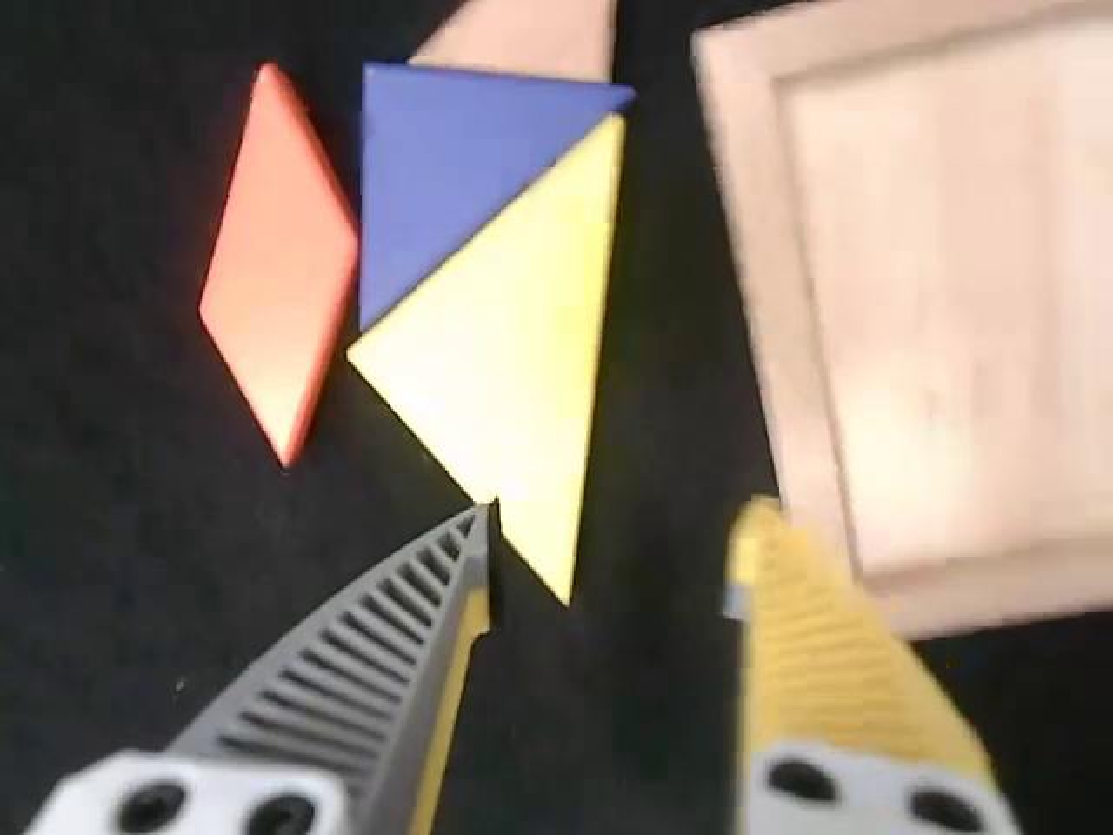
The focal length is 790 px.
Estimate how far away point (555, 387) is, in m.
0.155
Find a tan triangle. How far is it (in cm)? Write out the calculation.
Position in the image: (531, 35)
Endpoints: (435, 31), (610, 41)
Size in pixels = √((610 − 435)² + (41 − 31)²) = 175 px
True size ≈ 3.0 cm
Depth = focal length × true size ÷ size in pixels = 790 × 3.0 ÷ 175 = 13.5 cm
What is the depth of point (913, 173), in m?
0.143
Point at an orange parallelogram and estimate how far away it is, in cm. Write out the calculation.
Position in the image: (280, 287)
Endpoints: (214, 248), (351, 282)
Size in pixels = √((351 − 214)² + (282 − 248)²) = 141 px
True size ≈ 2.6 cm
Depth = focal length × true size ÷ size in pixels = 790 × 2.6 ÷ 141 = 14.6 cm
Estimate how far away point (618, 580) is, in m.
0.171
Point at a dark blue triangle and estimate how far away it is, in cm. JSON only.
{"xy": [444, 174], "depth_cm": 14.3}
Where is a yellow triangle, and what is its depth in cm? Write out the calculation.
Position in the image: (513, 373)
Endpoints: (364, 334), (597, 359)
Size in pixels = √((597 − 364)² + (359 − 334)²) = 234 px
True size ≈ 4.6 cm
Depth = focal length × true size ÷ size in pixels = 790 × 4.6 ÷ 234 = 15.5 cm
